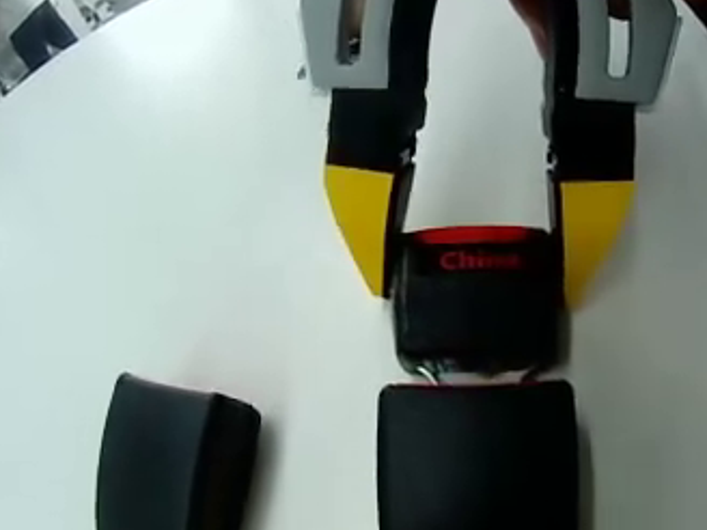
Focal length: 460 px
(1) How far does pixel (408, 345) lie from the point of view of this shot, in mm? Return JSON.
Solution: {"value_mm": 132}
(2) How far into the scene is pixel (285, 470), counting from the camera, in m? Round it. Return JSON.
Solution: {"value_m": 0.14}
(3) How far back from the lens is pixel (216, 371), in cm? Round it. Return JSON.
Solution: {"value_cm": 16}
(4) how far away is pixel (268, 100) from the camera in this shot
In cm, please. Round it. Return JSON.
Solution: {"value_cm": 25}
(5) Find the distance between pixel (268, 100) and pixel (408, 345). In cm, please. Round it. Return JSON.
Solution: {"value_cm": 18}
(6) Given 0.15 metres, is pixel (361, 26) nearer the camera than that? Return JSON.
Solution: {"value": true}
